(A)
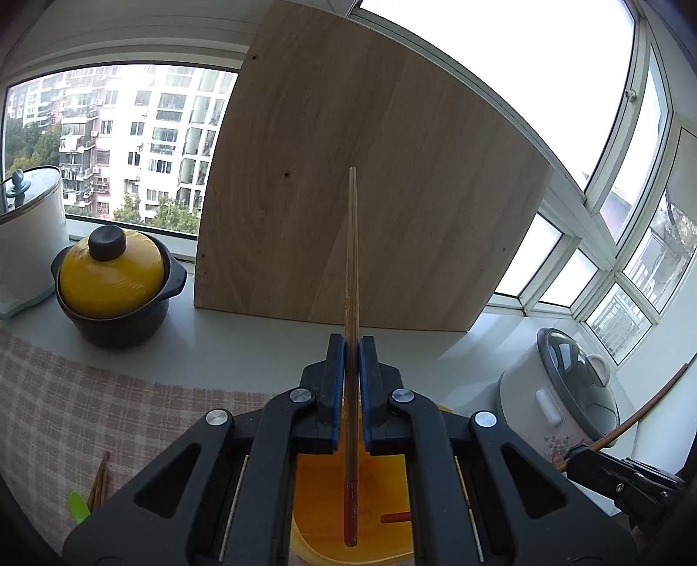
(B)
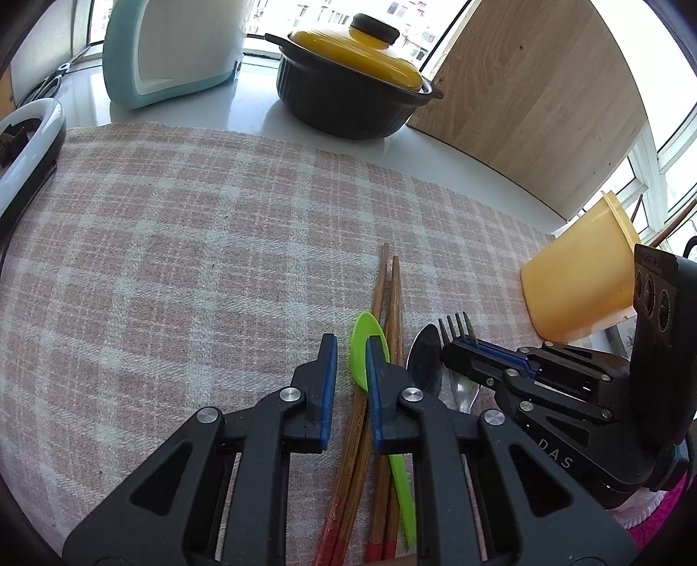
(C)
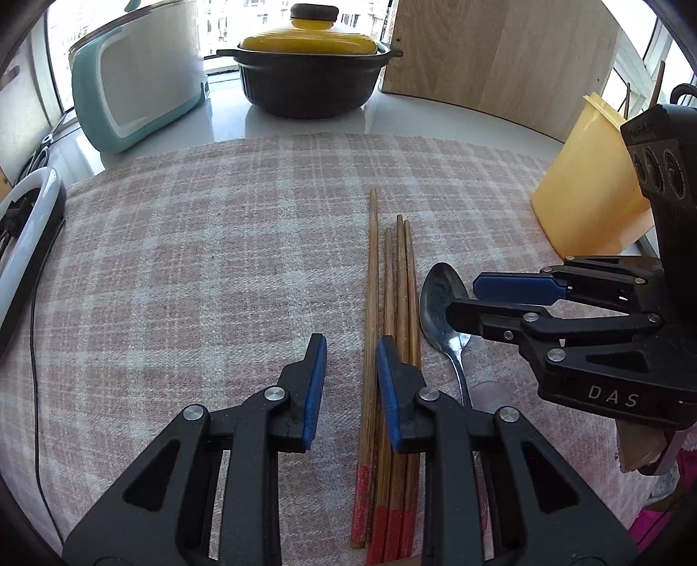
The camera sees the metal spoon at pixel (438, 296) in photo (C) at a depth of 0.14 m.
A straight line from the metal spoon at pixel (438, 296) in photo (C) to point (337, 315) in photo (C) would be 0.06 m long.
